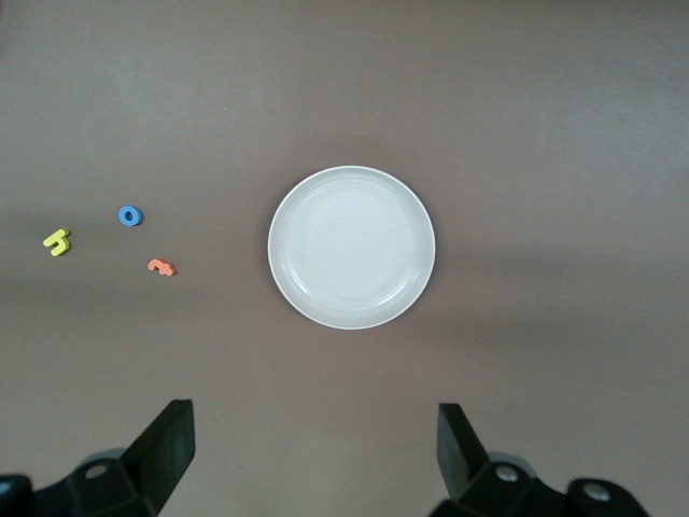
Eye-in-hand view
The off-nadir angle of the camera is 13 degrees.
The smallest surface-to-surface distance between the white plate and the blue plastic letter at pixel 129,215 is 6.4 inches.
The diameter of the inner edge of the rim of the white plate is 7.4 inches.
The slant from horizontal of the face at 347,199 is 4 degrees.
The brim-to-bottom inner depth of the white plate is 0.7 inches.
